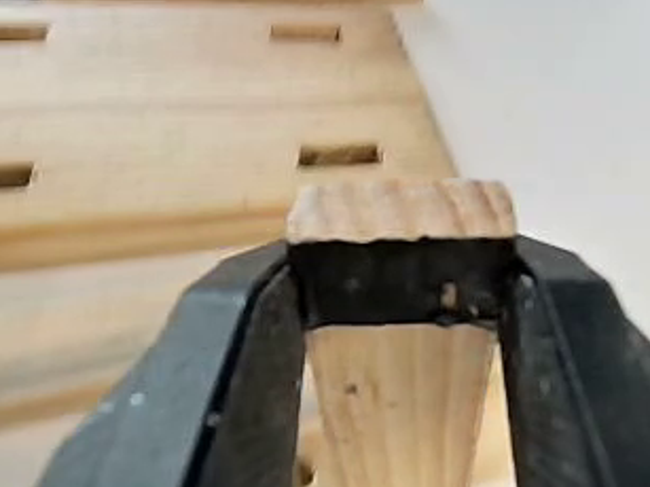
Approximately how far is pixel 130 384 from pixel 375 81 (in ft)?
0.710

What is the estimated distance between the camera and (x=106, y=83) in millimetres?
252

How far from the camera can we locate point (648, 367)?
0.062m

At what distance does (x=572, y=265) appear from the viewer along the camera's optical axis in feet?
0.268

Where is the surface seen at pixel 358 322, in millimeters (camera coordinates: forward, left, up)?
(97, -5, -12)

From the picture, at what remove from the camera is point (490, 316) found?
0.094 m

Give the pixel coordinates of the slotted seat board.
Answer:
(117, 125)

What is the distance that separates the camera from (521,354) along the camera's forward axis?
3.25 inches

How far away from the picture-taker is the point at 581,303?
72 millimetres

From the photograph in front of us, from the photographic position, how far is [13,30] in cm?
26.8

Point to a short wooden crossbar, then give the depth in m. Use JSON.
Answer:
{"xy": [392, 441], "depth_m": 0.114}

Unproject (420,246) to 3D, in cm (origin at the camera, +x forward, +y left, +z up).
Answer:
(8.8, -1.3, 0.0)

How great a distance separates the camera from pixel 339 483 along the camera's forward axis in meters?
0.122
